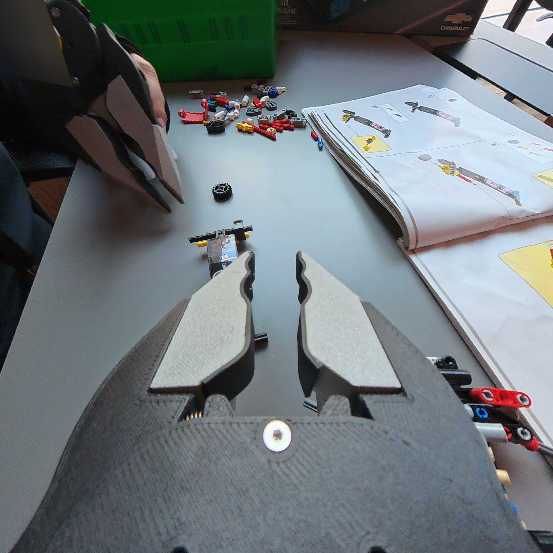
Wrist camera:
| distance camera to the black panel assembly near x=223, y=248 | 18.9 centimeters. |
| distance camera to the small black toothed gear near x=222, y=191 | 24.5 centimeters. |
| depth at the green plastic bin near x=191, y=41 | 35.9 centimeters. |
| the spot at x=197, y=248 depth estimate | 21.8 centimeters. |
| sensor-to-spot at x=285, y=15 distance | 49.6 centimeters. |
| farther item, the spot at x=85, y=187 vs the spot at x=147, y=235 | The spot at x=85, y=187. |
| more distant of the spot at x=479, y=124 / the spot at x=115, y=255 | The spot at x=479, y=124. |
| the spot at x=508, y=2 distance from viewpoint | 231.5 centimeters. |
